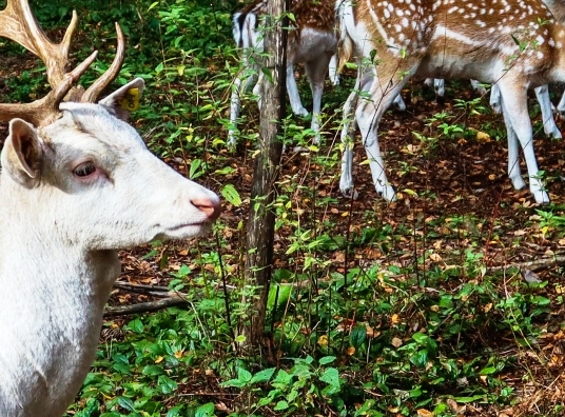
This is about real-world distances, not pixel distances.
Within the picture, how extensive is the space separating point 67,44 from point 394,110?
6103mm

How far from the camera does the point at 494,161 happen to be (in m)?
8.58

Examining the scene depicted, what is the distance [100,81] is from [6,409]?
1.08 m

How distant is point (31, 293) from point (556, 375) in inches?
114

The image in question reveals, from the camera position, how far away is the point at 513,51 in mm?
8330

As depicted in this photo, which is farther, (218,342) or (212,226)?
(218,342)

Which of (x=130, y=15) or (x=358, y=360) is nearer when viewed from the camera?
(x=358, y=360)

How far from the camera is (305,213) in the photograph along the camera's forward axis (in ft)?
23.1

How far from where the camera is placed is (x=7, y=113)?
3550mm

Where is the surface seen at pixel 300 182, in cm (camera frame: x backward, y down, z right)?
(-563, -13, 9)

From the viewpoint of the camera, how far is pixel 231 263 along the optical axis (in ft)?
19.1

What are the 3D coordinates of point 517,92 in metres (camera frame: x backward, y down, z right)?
(-8.28, -0.83, 1.68)

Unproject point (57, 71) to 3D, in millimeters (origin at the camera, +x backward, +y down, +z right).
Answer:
(-3776, -447, -731)

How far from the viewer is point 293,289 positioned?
567 centimetres

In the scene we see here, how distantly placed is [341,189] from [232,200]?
3255 mm

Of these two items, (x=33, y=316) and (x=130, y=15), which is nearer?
(x=33, y=316)

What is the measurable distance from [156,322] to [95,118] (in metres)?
2.70

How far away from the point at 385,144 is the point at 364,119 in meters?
0.77

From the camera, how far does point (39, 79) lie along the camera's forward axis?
32.2 feet

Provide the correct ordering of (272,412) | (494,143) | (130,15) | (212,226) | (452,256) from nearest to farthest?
(212,226)
(272,412)
(452,256)
(494,143)
(130,15)

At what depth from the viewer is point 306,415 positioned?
5211mm

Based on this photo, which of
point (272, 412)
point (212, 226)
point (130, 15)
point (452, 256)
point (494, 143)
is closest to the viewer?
point (212, 226)

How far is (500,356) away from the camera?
571 centimetres
